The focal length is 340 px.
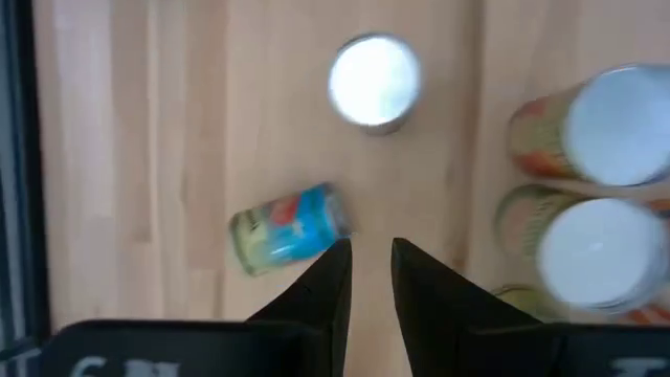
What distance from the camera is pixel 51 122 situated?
0.397 metres

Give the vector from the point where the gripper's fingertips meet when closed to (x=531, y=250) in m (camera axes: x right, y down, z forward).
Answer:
(0.119, 0.020, 0.115)

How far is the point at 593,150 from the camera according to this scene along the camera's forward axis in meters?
0.188

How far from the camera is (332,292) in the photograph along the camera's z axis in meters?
0.069

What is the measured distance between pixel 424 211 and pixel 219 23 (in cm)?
29.1

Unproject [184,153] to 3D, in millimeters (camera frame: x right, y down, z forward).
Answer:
(-170, -43, 376)

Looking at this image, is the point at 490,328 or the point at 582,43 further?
the point at 582,43

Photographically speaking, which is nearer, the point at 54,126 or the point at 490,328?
the point at 490,328

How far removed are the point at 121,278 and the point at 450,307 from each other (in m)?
0.447

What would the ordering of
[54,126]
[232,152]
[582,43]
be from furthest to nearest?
[54,126] > [232,152] > [582,43]

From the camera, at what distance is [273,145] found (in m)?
0.360

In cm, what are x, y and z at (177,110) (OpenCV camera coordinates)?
(-17.7, -9.0, 37.2)

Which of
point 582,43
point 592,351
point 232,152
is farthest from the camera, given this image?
point 232,152

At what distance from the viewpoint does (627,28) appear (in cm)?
26.2

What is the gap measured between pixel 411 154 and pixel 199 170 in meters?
0.231

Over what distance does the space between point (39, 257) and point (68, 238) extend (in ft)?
0.147

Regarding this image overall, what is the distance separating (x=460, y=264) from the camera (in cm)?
34.2

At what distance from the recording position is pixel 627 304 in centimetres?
19.0

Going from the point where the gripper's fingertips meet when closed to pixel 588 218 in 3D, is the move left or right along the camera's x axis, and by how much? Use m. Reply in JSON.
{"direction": "right", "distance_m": 0.132}

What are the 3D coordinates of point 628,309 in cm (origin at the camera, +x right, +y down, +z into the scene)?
(16.5, 6.6, 19.0)

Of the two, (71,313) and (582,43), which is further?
(71,313)

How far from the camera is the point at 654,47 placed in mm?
260

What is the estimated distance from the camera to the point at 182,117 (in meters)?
0.372

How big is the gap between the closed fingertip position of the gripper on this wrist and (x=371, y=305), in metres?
0.271

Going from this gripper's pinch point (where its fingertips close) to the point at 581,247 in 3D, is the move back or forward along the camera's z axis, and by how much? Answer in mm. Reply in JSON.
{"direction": "forward", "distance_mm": 84}

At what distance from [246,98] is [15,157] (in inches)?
11.35

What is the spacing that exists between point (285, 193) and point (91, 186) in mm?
238
